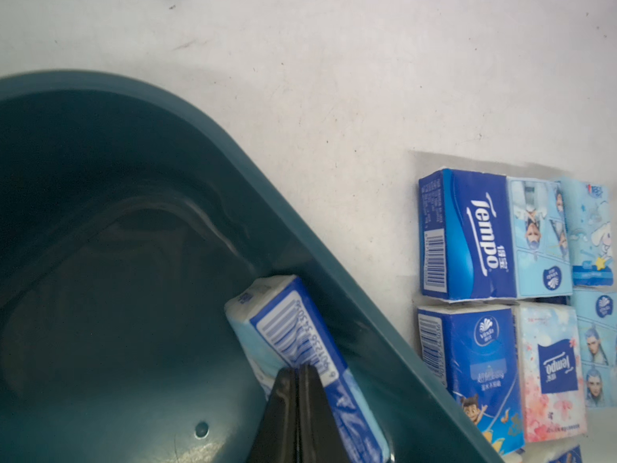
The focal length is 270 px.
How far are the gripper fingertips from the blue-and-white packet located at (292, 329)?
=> 16 millimeters.
